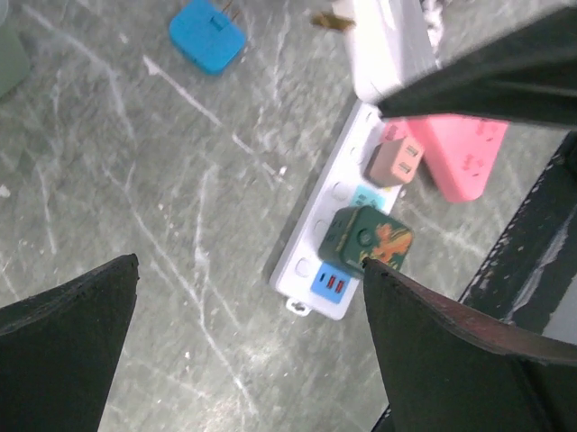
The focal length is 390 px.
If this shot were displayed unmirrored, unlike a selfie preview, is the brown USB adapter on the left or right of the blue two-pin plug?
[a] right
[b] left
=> a
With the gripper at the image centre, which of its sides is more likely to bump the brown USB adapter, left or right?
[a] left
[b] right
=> b
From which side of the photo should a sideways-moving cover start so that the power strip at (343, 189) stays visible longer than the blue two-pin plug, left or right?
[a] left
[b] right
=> a
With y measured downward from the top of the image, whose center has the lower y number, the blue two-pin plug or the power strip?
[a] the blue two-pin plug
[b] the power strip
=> a
